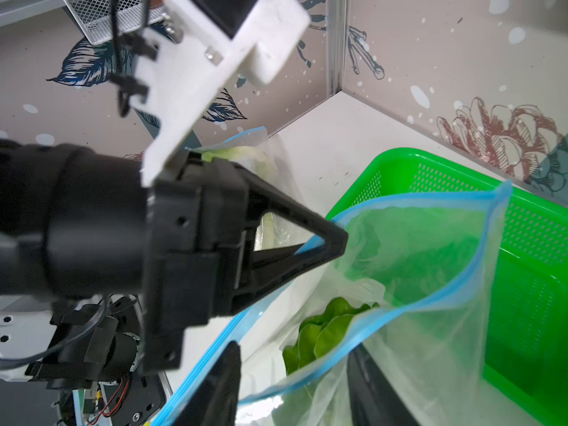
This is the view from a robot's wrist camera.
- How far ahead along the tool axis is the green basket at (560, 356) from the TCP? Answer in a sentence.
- The forward distance from the fingertips along the gripper's axis to the green basket at (560, 356) is 15.1 centimetres.
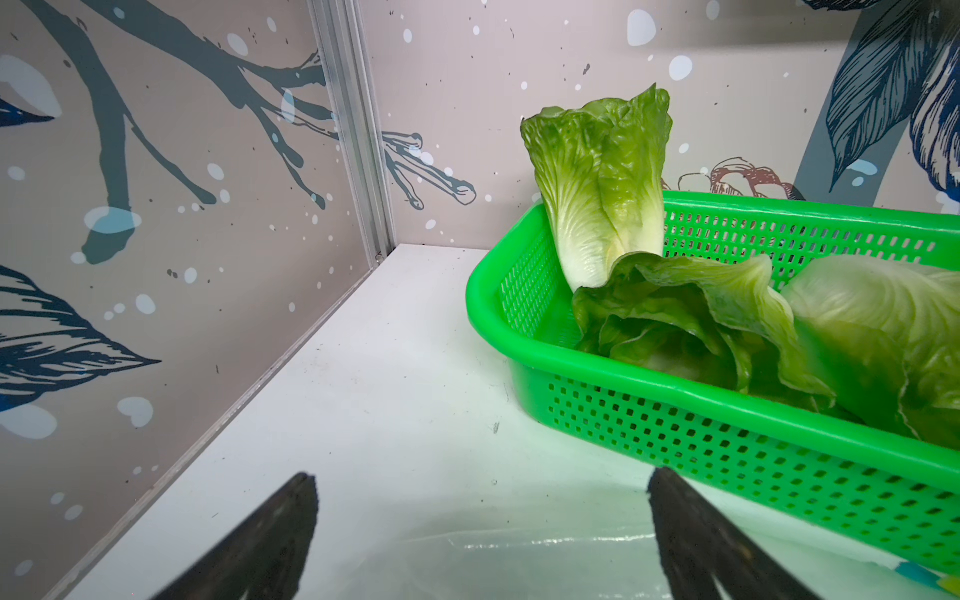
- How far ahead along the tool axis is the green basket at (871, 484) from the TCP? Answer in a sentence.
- The forward distance from the fingertips along the gripper's axis to the green basket at (871, 484) is 3.5 centimetres.
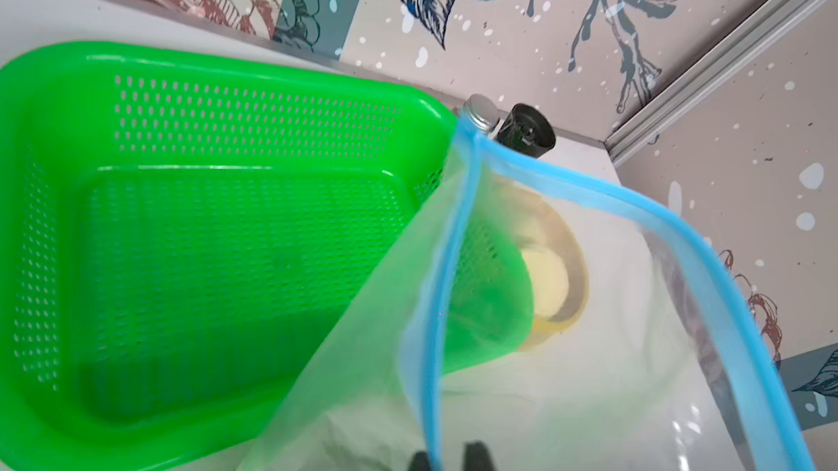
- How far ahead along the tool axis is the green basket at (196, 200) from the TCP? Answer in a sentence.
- The forward distance from the fingertips along the gripper's axis to the green basket at (196, 200) is 29.6 centimetres.
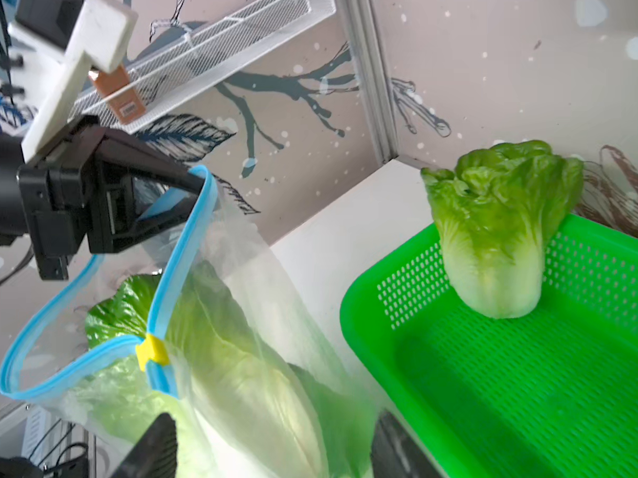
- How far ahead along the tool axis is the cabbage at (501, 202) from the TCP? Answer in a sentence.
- The forward distance from the fingertips along the gripper's axis to the cabbage at (501, 202) is 25.4 centimetres.
